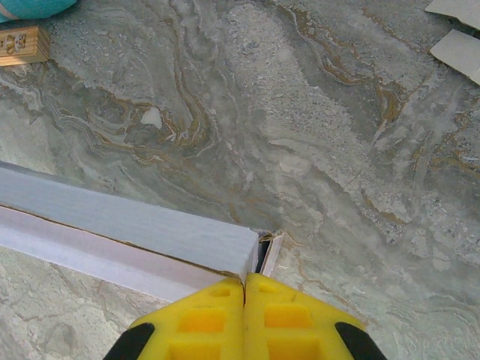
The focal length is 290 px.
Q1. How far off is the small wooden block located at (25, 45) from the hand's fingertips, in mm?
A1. ~330 millimetres

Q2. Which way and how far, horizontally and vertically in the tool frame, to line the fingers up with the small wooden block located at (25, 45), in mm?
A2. 210 millimetres to the left / 70 millimetres up

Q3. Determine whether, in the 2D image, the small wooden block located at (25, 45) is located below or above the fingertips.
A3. above

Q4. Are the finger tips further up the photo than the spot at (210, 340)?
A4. yes

